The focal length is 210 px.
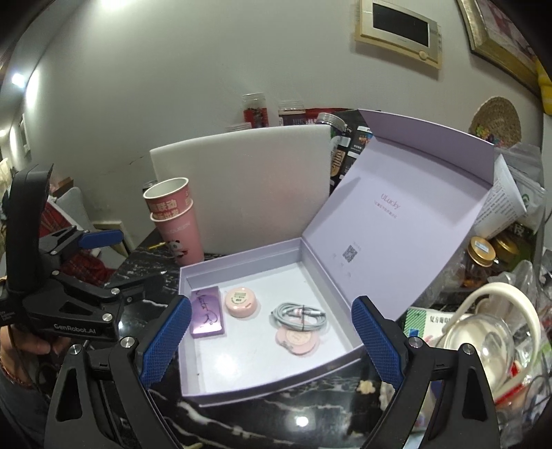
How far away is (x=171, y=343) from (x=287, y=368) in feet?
0.695

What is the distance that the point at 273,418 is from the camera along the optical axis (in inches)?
7.31

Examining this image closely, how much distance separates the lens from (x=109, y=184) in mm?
752

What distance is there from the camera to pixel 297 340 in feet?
0.863

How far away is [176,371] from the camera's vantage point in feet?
0.793

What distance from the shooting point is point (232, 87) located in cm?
45.4

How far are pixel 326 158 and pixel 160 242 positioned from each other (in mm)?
461

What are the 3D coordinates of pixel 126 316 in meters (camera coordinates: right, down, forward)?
(-0.285, 0.157, 0.322)

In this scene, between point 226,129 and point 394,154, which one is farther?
point 226,129

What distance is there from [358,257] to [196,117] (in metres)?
0.564

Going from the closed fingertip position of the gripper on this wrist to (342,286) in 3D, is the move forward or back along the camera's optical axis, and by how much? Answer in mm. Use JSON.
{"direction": "forward", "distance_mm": 138}

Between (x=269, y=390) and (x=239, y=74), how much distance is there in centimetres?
64.9

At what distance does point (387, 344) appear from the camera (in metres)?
0.068

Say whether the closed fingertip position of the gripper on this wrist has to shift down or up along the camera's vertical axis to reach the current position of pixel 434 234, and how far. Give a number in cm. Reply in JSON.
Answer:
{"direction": "up", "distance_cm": 3.8}

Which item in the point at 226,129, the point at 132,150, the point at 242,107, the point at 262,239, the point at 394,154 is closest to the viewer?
the point at 394,154

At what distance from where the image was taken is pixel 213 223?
0.410 metres

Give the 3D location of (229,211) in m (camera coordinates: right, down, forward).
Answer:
(-0.079, -0.045, 0.387)

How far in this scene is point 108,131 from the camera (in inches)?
23.23

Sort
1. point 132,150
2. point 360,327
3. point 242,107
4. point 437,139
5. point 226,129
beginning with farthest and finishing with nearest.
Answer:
point 132,150 → point 226,129 → point 242,107 → point 437,139 → point 360,327

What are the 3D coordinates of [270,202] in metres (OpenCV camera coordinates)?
(-0.002, -0.056, 0.362)

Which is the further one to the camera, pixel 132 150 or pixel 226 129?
pixel 132 150

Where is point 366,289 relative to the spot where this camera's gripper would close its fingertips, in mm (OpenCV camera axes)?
(113, 29, 106)

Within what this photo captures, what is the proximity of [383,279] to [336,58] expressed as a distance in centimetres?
49.4

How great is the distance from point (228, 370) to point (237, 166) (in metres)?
0.310

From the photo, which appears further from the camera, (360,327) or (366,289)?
(366,289)

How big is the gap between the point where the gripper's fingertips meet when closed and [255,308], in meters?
0.212

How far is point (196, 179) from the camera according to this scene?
0.364 meters
